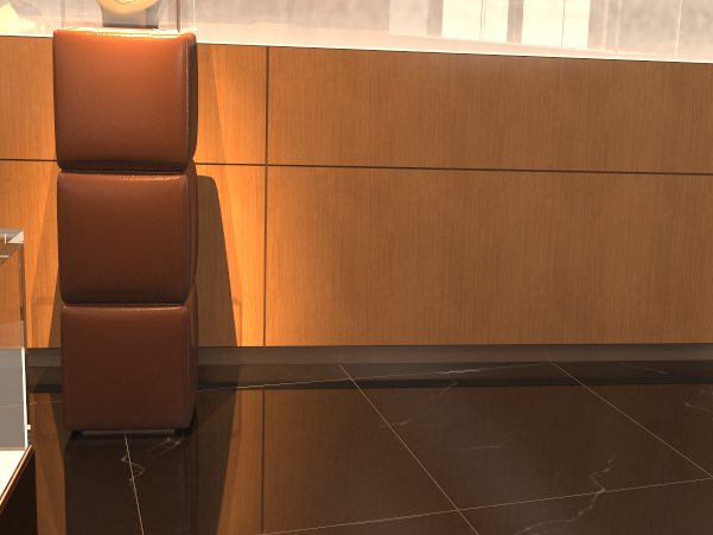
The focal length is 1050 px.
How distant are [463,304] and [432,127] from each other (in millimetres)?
837

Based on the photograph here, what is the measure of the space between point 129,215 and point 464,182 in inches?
62.9

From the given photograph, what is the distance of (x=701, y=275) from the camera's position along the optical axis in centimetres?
495

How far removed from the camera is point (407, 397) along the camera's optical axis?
4.52 meters

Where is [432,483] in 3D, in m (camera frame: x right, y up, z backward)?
(0.27, -0.75, -3.69)

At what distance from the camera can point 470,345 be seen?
498 centimetres

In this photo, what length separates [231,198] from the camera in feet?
15.3

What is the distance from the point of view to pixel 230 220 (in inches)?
185

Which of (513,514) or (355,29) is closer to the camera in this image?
(513,514)

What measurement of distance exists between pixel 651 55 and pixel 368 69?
4.26 ft

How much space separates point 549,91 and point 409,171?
728 millimetres

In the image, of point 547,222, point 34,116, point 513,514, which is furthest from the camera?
point 547,222

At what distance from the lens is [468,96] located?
4.65m

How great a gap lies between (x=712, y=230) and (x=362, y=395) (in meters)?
1.85

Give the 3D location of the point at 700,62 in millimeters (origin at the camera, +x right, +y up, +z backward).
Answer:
(1580, 943, -4708)

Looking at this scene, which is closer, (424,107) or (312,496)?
(312,496)

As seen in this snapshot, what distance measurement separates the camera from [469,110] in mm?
4667

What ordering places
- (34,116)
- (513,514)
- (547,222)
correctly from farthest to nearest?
(547,222)
(34,116)
(513,514)

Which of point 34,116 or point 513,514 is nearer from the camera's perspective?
point 513,514

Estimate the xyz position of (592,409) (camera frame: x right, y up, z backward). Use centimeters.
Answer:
(100, -60, -441)

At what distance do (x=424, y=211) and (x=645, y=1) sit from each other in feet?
4.52

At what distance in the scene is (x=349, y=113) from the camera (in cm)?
462

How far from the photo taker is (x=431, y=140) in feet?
15.4
